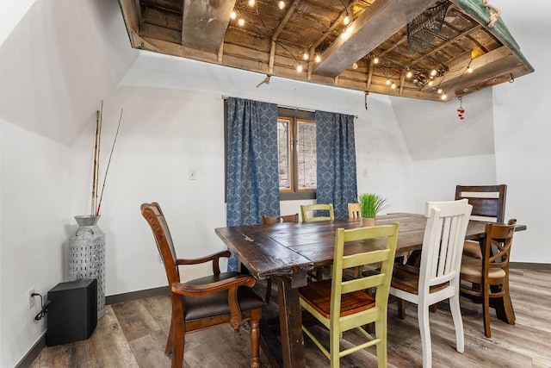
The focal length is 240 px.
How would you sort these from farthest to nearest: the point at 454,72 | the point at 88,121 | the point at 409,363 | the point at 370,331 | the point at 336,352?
the point at 454,72 → the point at 88,121 → the point at 370,331 → the point at 409,363 → the point at 336,352

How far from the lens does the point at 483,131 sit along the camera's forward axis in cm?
344

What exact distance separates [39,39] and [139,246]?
6.27ft

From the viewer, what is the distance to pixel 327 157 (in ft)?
11.7

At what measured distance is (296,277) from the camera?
121cm

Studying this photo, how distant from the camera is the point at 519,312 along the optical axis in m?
2.19

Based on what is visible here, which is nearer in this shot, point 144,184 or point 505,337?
point 505,337

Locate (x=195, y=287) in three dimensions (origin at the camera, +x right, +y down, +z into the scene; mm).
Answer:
(-427, 548, 1262)

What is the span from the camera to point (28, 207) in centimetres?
163

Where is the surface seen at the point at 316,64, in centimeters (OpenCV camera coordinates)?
(47, -137, 272)

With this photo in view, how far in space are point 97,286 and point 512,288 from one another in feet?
14.1

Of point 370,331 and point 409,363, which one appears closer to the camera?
point 409,363

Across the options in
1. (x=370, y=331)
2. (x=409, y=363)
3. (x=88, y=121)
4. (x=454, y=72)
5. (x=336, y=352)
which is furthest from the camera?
(x=454, y=72)

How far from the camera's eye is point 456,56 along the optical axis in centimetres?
299

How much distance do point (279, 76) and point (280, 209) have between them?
5.54 feet

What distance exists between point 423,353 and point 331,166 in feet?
8.15

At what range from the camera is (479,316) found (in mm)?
2143

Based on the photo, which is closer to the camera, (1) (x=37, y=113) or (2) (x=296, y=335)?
(2) (x=296, y=335)

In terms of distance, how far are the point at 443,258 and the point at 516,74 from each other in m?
2.72

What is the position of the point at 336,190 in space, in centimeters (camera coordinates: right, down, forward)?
(92, 9, 359)

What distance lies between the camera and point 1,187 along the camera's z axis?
1.37 m

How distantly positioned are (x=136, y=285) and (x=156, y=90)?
83.7 inches

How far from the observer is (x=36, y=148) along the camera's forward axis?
171cm
